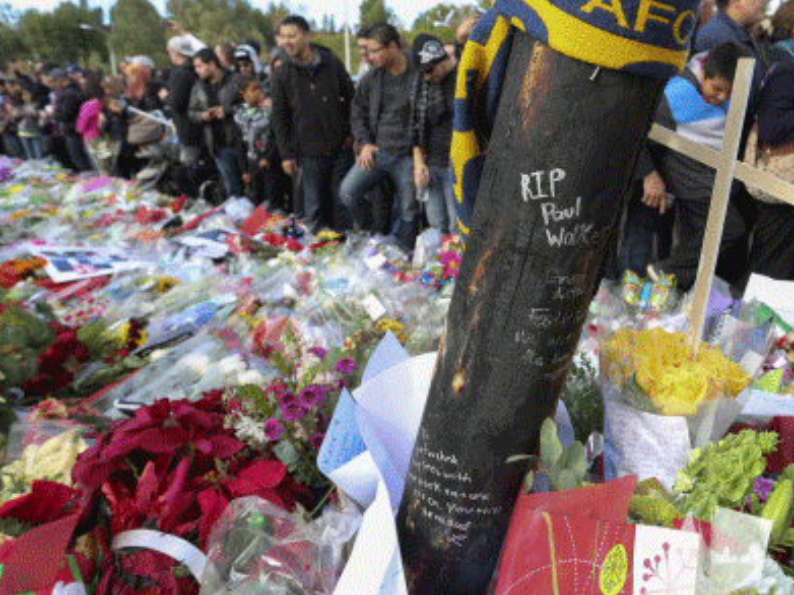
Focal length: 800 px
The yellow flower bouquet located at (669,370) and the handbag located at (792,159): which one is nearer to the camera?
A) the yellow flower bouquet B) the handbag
A
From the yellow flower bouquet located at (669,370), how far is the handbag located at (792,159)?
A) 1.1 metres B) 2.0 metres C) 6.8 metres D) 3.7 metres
B
